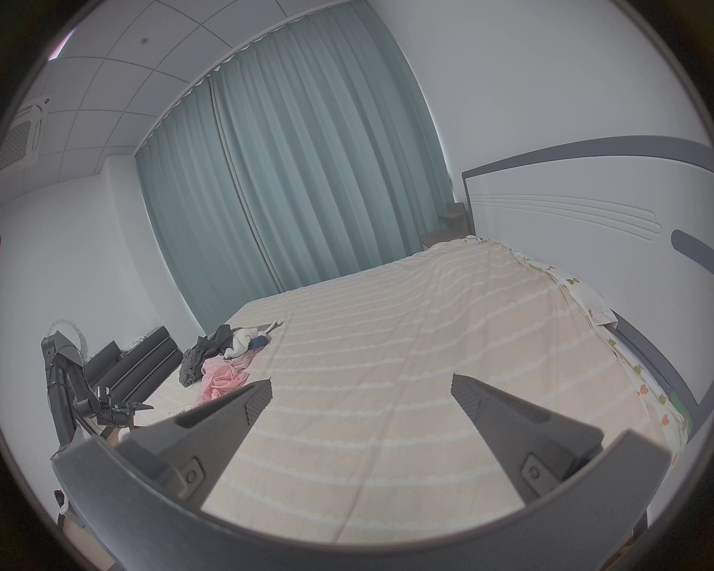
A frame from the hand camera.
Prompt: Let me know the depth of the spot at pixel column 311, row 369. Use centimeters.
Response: About 59.1 centimeters.

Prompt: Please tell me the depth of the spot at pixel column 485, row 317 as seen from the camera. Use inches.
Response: 16.7 inches from the camera.

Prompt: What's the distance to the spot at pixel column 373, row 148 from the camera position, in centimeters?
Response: Approximately 131.6 centimeters.

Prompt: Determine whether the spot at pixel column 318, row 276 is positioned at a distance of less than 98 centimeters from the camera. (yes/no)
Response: No.

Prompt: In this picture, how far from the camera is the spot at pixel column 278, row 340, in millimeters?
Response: It's roughly 835 millimeters from the lens.

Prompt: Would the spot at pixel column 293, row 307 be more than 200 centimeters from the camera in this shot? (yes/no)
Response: No.

